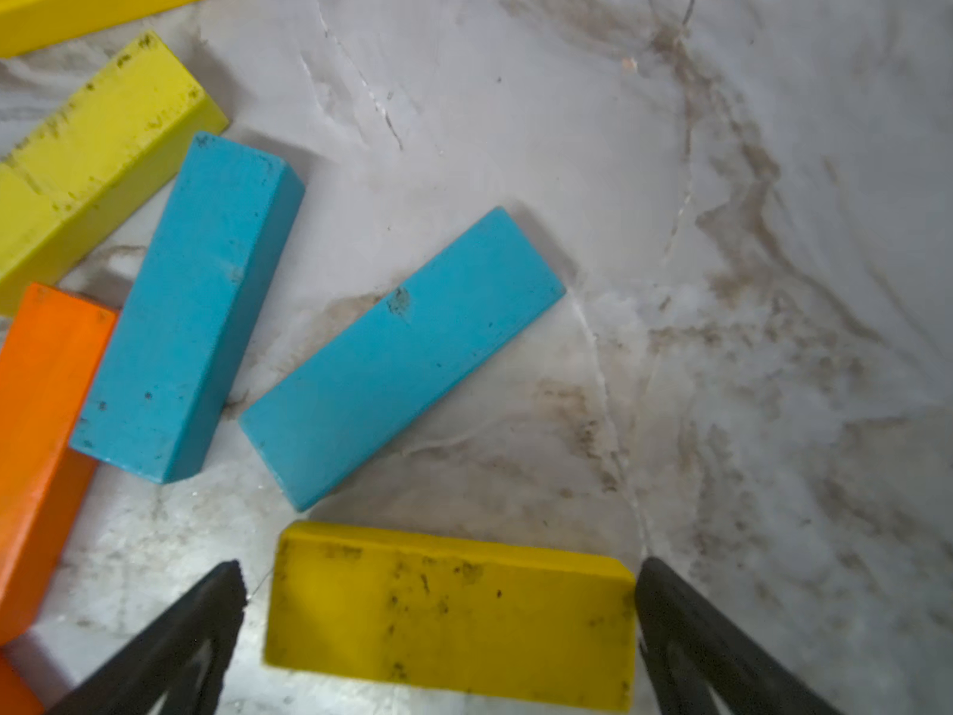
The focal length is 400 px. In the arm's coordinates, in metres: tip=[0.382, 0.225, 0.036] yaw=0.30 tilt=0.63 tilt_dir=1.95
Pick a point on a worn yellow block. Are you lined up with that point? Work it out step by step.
Worn yellow block: at (452, 632)
Spot straight below the gripper: (443, 583)
Gap right in the picture ≈ 0.002 m
Gap up in the picture ≈ -0.009 m
Picture right, in the arm's axes = (cos(yaw), sin(yaw)) = (cos(0.30), sin(0.30)) = (0.955, 0.296)
Picture up, in the arm's axes = (-sin(yaw), cos(yaw)) = (-0.296, 0.955)
Move = gap right × picture right + gap up × picture up = 0.002 × (0.955, 0.296) + (-0.009) × (-0.296, 0.955) = (0.005, -0.008) m
Goal = tip + move = (0.382, 0.225) + (0.005, -0.008) = (0.387, 0.217) m
Distance to move = √(0.005² + (-0.008)²) = 0.009 m
Lined up (within 0.02 m)? 0.009 < 0.02, so yes
